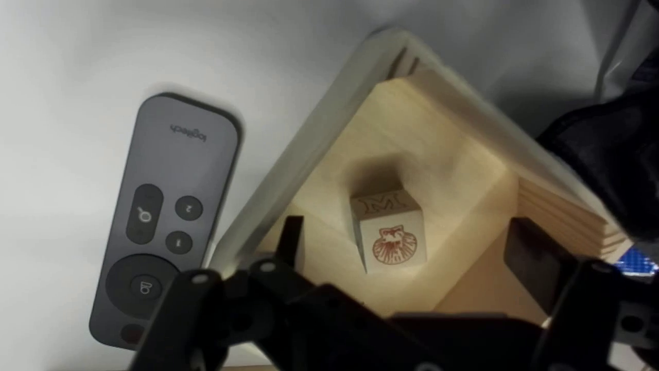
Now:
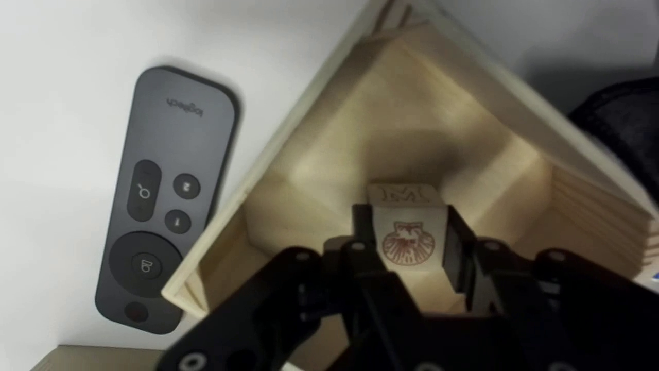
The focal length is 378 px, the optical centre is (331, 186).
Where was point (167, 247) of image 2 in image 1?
[167, 267]
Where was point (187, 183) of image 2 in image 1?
[189, 205]
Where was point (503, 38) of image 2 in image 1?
[477, 68]
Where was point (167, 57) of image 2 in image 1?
[168, 85]
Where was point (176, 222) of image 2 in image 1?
[177, 243]
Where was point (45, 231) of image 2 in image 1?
[35, 259]
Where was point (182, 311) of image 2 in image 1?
hidden
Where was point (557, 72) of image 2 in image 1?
[521, 98]
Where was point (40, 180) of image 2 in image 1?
[31, 208]
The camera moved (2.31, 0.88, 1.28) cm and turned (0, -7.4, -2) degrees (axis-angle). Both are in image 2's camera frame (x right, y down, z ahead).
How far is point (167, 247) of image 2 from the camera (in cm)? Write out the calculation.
Match in image 1: (167, 267)
Lens distortion: small
Without the rotation = (167, 267) rotated by (0, 7.4, 2) degrees = (220, 259)
Disparity in x = 220 - 167 = 53 px
Pixels from centre = 220 - 331 = -111 px
Depth = (focal length · move right - pixels from centre · move ahead) / disparity = (378 · 2.31 - (-111) · 1.28) / 53 = (873.18 - (-142.08)) / 53 = 1015.26 / 53 = 19.2 cm
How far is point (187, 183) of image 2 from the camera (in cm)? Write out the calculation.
Match in image 1: (189, 205)
Lens distortion: small
Without the rotation = (189, 205) rotated by (0, 7.4, 2) degrees = (242, 200)
Disparity in x = 242 - 187 = 55 px
Pixels from centre = 242 - 331 = -89 px
Depth = (focal length · move right - pixels from centre · move ahead) / disparity = (378 · 2.31 - (-89) · 1.28) / 55 = (873.18 - (-113.92)) / 55 = 987.1 / 55 = 17.9 cm
